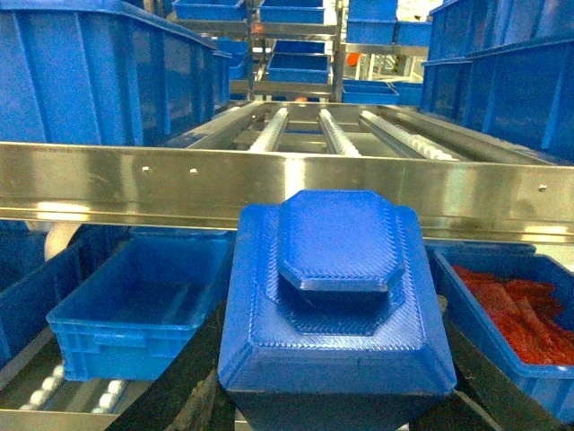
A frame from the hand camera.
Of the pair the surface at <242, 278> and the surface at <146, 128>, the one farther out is the surface at <146, 128>.
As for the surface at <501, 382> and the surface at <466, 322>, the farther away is the surface at <466, 322>.
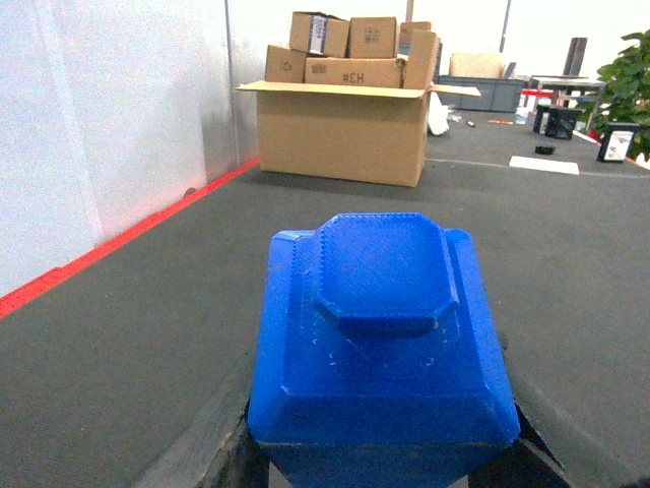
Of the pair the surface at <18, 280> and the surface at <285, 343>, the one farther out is the surface at <18, 280>.
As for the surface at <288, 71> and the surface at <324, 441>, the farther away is the surface at <288, 71>.
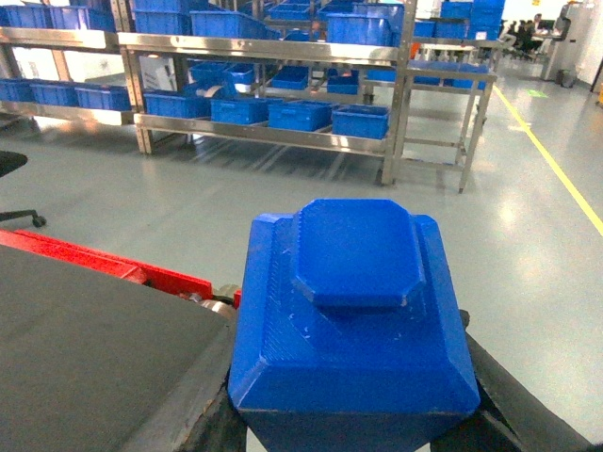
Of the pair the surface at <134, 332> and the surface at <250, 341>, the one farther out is the surface at <134, 332>.
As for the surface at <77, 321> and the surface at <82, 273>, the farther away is the surface at <82, 273>.
